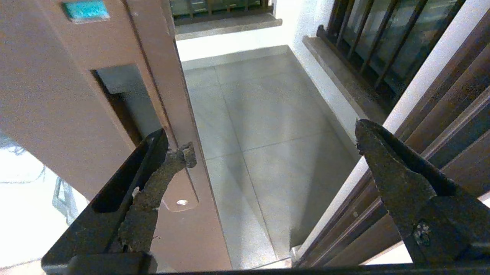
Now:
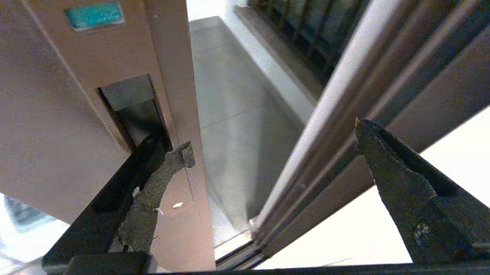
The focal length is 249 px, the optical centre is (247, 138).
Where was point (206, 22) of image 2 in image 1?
[275, 50]
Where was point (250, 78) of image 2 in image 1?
[310, 105]
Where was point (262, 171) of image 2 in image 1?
[311, 199]
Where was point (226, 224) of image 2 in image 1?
[267, 246]
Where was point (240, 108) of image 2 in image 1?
[297, 133]
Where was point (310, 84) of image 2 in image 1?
[375, 116]
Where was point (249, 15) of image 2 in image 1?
[317, 45]
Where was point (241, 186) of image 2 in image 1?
[288, 211]
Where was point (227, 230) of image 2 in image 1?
[268, 253]
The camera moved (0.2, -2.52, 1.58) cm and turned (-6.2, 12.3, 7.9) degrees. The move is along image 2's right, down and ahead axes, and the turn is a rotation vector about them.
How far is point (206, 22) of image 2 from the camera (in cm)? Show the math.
In image 1: (275, 50)
Lens distortion: small
Without the rotation = (275, 50) rotated by (6.2, -12.3, -7.9) degrees = (207, 18)
Shift in y = 18 - 22 = -4 px, too small to triangulate
Estimated depth ≈ 141.6 cm
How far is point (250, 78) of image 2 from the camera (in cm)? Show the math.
In image 1: (310, 105)
Lens distortion: small
Without the rotation = (310, 105) rotated by (6.2, -12.3, -7.9) degrees = (249, 74)
Shift in y = 74 - 78 = -4 px, too small to triangulate
Estimated depth ≈ 127.0 cm
